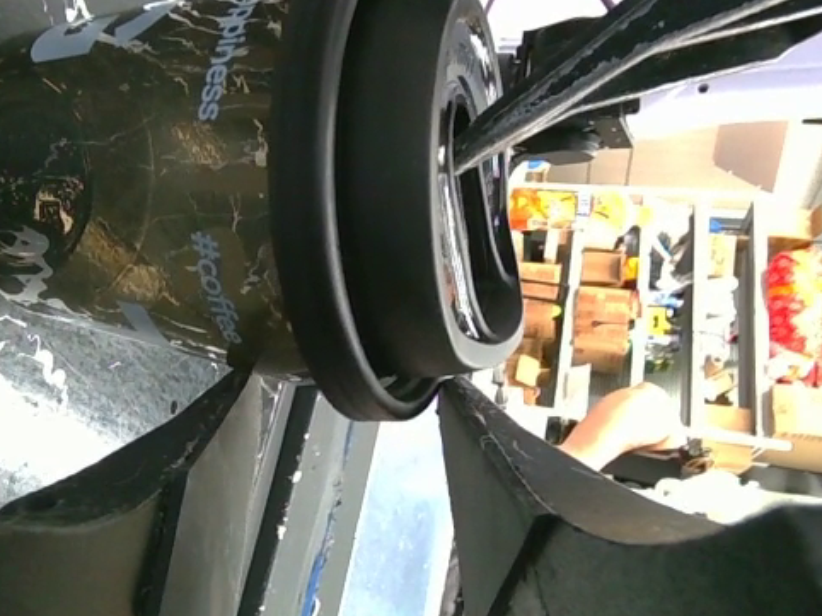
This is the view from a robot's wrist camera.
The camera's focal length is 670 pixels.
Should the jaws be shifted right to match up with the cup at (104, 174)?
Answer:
no
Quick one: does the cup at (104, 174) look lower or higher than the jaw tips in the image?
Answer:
higher
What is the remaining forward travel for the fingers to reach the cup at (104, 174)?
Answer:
0.8cm
